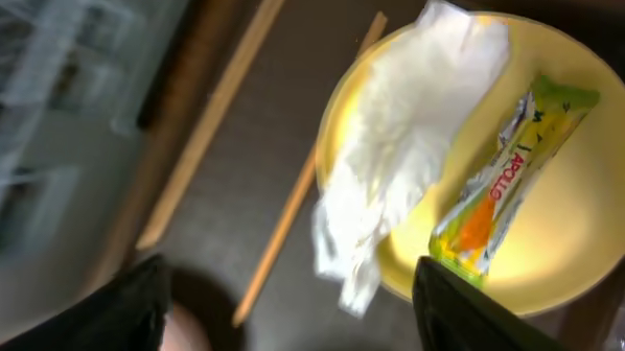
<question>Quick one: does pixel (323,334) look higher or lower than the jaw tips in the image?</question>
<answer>lower</answer>
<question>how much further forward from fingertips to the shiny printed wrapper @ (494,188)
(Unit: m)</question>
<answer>0.105 meters</answer>
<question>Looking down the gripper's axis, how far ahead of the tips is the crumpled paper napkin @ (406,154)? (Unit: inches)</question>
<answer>4.9 inches</answer>
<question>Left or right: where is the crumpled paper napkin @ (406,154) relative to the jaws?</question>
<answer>right</answer>
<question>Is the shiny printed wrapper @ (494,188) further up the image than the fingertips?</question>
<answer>yes</answer>
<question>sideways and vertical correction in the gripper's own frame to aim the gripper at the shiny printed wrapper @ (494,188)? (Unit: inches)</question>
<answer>right: 4.8 inches and down: 1.0 inches</answer>
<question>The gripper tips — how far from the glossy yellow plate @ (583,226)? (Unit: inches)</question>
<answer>7.9 inches</answer>
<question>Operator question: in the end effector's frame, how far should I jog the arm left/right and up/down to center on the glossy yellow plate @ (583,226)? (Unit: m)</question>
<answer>right: 0.173 meters and down: 0.045 meters</answer>
